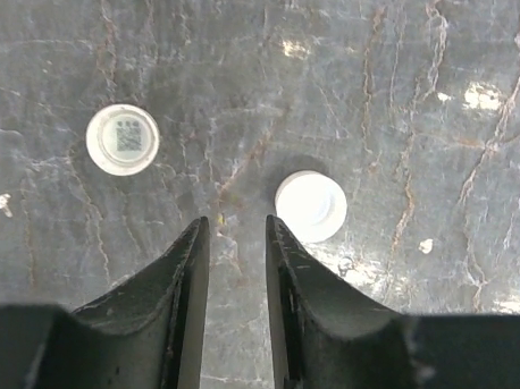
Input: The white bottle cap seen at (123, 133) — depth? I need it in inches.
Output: roughly 7.9 inches
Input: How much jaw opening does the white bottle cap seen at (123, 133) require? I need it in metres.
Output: roughly 0.031 metres
